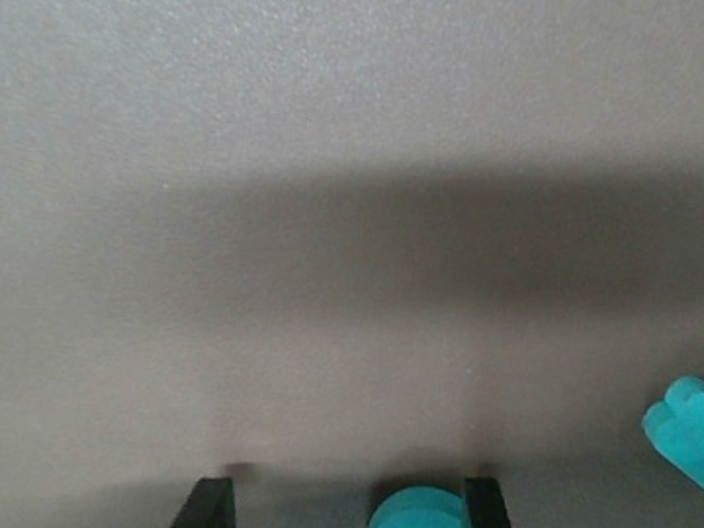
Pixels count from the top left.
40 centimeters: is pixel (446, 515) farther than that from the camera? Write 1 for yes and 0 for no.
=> 0
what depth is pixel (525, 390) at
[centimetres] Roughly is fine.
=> 16 centimeters
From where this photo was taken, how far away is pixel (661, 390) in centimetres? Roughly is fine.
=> 15 centimeters
